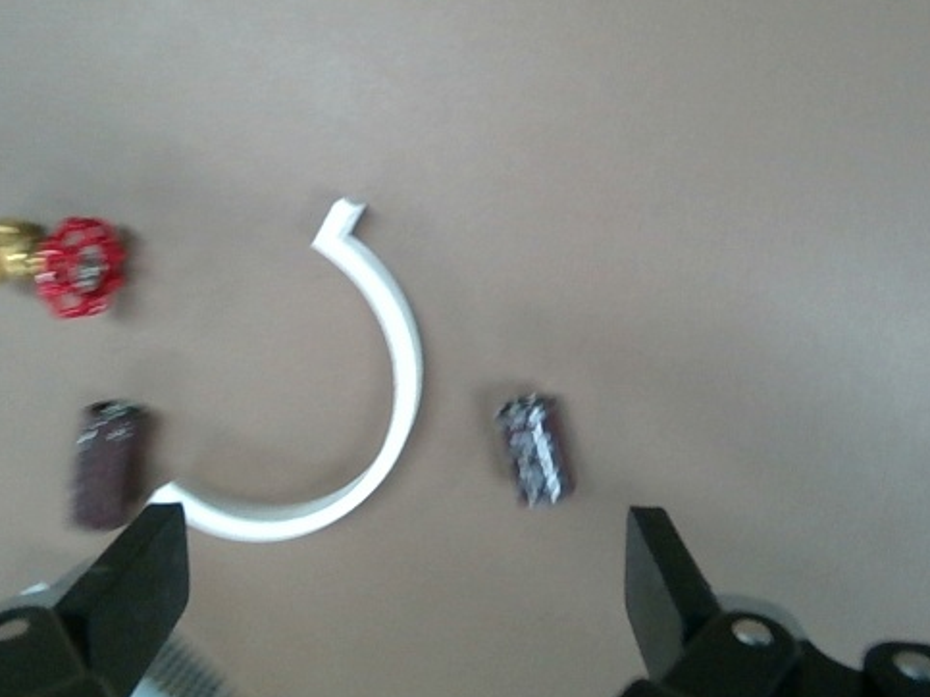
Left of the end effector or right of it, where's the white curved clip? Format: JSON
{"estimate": "left"}

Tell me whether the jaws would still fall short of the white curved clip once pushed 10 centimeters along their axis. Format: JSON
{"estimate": true}

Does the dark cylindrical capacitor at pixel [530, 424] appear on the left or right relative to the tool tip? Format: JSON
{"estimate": "right"}

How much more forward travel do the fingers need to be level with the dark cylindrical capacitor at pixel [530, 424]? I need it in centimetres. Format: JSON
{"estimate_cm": 19.7}

